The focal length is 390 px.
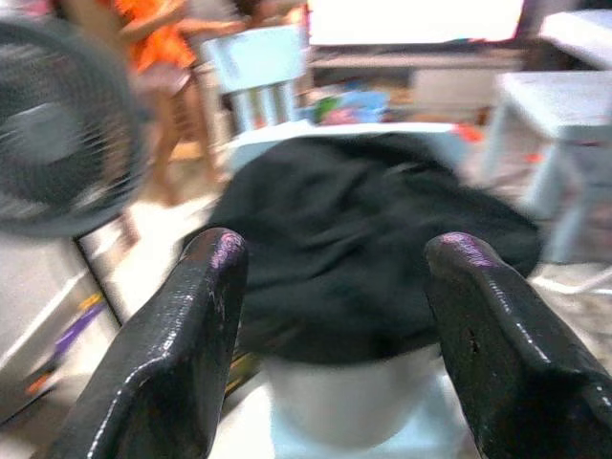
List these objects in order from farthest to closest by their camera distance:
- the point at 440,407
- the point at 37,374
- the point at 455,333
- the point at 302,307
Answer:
the point at 37,374, the point at 440,407, the point at 302,307, the point at 455,333

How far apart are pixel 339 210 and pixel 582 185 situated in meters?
0.89

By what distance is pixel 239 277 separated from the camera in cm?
9.2

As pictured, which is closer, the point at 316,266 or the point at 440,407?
the point at 316,266

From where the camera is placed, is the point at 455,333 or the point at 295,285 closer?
the point at 455,333

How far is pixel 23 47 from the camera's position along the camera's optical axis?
0.45 m

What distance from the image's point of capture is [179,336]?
0.06 metres

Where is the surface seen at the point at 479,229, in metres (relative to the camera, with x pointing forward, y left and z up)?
(0.356, -0.155, -0.001)

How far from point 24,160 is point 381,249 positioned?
0.44 m

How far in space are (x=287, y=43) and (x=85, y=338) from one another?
116.3 centimetres

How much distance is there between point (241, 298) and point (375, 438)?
56.7 cm

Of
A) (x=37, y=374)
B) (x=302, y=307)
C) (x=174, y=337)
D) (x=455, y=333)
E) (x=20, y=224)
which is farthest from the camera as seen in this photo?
(x=37, y=374)

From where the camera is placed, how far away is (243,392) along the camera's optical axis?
922mm

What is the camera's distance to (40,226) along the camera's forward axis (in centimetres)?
48.5

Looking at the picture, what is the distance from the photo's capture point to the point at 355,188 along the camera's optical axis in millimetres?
451

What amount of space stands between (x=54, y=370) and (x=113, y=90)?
852 mm

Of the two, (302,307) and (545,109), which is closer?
(302,307)

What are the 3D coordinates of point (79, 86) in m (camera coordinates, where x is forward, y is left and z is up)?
(0.489, 0.291, 0.178)

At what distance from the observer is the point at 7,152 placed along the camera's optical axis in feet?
1.50

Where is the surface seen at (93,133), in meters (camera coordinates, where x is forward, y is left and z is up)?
(0.510, 0.286, 0.124)

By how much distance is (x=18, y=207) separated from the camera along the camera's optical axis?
0.47m

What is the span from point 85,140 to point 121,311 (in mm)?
380

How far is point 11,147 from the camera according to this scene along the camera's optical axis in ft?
1.50
